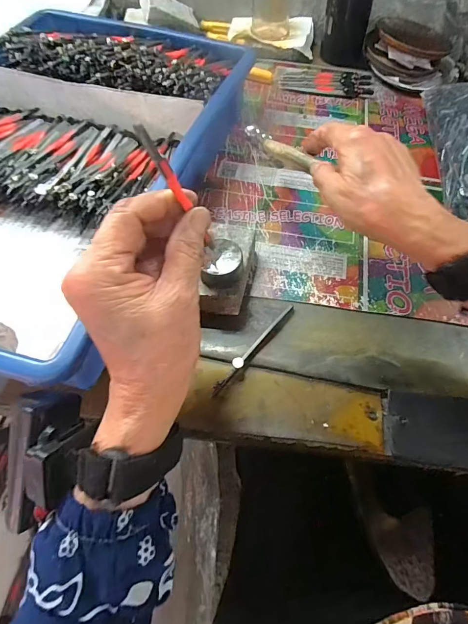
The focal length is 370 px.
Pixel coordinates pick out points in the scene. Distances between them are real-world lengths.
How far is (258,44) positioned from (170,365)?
1.792 feet

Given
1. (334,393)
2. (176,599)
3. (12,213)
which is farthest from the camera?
(176,599)

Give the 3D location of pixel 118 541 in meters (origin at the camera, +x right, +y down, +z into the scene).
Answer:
(-0.056, 0.114, 0.210)

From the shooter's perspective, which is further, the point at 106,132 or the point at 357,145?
the point at 106,132

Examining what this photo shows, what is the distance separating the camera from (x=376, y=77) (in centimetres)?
49.6

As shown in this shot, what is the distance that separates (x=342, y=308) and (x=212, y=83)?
27.2 centimetres

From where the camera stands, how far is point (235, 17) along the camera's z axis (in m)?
0.548

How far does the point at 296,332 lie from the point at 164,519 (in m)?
0.162

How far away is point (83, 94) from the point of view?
0.388m

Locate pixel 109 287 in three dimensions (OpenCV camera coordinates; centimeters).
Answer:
(-5.9, -1.3, 18.7)

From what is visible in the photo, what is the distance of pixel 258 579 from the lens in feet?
1.305

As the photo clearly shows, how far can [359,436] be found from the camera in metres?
0.283

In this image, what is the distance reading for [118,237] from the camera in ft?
0.624

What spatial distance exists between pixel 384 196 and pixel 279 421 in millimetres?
178

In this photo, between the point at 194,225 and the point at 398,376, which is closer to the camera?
the point at 194,225

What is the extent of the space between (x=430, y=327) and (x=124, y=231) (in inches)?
10.73

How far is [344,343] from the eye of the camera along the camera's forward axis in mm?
313

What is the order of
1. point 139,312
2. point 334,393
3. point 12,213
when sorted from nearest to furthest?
1. point 139,312
2. point 334,393
3. point 12,213

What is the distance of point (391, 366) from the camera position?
0.299 metres

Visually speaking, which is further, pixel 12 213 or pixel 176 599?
pixel 176 599

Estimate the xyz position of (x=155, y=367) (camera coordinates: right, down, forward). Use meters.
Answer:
(-0.037, 0.026, 0.195)

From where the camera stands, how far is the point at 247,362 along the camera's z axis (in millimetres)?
307

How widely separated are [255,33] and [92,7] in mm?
251
